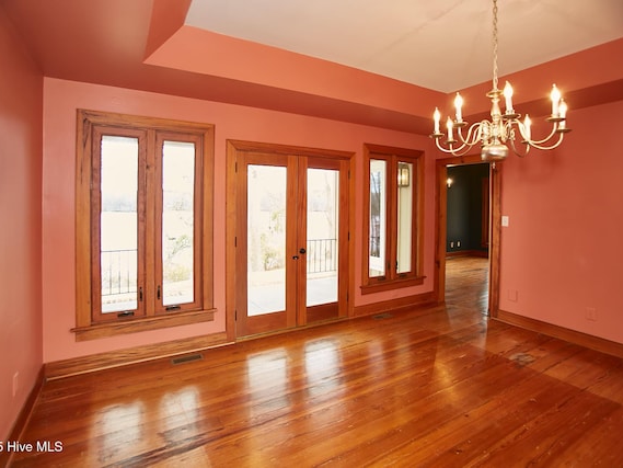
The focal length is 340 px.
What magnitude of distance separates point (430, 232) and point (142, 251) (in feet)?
13.8

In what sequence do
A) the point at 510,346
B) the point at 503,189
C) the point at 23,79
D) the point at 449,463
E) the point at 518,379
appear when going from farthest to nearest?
the point at 503,189, the point at 510,346, the point at 518,379, the point at 23,79, the point at 449,463

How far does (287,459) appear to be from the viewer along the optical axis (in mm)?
2017

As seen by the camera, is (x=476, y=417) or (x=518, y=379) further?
(x=518, y=379)

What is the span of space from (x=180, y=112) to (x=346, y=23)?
182cm

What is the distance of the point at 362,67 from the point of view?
3558 millimetres

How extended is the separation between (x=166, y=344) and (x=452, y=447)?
8.90 ft

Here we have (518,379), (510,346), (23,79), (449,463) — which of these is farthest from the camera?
(510,346)

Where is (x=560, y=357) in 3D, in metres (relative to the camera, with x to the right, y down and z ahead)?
(2.53, 1.26, 3.46)

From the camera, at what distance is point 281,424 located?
2.35 meters

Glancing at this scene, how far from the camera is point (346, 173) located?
4548 millimetres

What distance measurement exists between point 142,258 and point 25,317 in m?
1.03

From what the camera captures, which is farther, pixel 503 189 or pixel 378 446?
pixel 503 189

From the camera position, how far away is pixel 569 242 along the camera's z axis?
394 cm

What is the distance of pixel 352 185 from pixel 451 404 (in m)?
2.84

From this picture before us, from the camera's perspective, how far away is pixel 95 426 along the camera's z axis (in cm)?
233

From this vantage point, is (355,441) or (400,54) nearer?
(355,441)

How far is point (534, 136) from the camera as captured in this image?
4220mm

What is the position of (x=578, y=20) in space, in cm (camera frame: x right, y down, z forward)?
(207, -165, 263)

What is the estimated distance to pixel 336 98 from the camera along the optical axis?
354 cm

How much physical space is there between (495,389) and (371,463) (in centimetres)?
144

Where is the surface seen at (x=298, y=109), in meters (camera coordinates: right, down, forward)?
(-0.15, -1.42, 3.89)

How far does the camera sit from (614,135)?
11.6 feet
